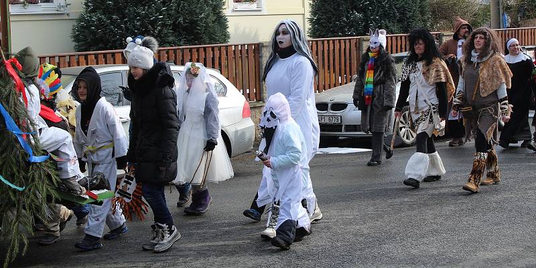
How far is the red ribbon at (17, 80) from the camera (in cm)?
587.9
